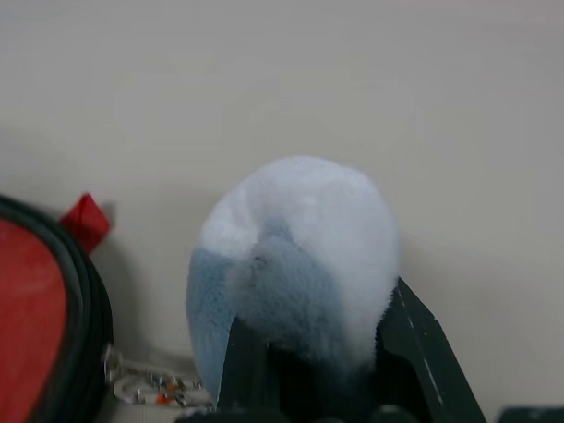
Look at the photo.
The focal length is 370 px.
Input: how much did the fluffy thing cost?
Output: can't tell from the photo
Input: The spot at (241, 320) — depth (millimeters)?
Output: 68 millimeters.
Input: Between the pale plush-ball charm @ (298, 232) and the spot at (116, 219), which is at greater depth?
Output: The spot at (116, 219).
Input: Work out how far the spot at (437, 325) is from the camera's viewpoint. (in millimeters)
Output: 65 millimeters.
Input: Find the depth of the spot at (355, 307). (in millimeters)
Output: 63 millimeters.
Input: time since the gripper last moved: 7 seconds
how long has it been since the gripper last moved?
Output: 7 seconds
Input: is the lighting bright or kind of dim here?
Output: it's fairly dim, with a dull greyish look overall.
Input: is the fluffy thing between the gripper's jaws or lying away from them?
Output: it's right at the gripper's jaws, partly between them.
